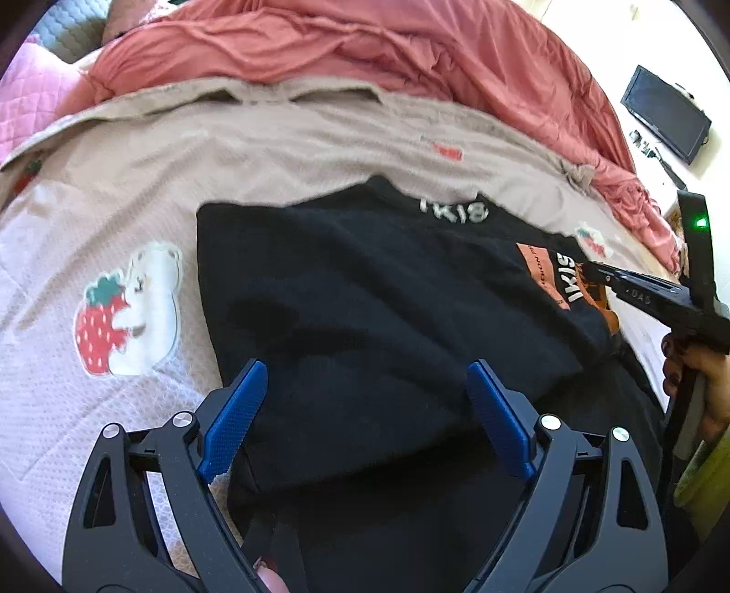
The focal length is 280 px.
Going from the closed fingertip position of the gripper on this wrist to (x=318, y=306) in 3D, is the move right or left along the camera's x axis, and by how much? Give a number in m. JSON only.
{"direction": "left", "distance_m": 0.021}

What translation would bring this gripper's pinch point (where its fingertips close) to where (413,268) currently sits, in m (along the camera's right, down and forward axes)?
(0.028, -0.048, 0.029)

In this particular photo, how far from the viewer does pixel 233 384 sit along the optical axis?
89mm

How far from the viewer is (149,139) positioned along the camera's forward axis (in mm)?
212

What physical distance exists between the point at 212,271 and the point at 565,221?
46.4 cm

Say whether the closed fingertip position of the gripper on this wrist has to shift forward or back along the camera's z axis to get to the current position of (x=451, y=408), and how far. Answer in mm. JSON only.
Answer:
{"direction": "back", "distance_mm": 19}

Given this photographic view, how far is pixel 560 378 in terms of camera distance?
0.140 metres

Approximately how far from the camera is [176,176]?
188mm

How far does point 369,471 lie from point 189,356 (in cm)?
10.3

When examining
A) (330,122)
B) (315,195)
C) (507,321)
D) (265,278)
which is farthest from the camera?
(330,122)

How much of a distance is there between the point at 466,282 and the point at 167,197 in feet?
0.763

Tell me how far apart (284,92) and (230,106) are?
0.087m

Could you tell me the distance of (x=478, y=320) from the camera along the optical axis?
5.96 inches

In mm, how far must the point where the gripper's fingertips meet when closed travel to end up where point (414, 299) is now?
41

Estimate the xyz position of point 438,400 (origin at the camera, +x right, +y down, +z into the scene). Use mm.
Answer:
(32, 48, 112)

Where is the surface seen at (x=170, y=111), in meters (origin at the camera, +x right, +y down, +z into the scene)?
(-0.253, -0.235, 0.243)

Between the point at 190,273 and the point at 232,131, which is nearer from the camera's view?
the point at 190,273

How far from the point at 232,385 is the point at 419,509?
9.5 cm

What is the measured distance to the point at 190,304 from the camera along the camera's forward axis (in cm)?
13.7

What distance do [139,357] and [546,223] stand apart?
1.473ft

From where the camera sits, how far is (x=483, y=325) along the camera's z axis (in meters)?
0.151

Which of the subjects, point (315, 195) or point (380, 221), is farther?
point (315, 195)

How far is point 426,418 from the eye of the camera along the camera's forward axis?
0.106 metres

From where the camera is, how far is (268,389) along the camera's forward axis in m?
0.109

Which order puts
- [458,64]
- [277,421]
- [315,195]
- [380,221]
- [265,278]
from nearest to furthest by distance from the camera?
[277,421] < [265,278] < [380,221] < [315,195] < [458,64]

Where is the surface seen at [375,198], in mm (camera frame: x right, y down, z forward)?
(9, -74, 216)

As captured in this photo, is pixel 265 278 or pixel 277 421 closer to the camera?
pixel 277 421
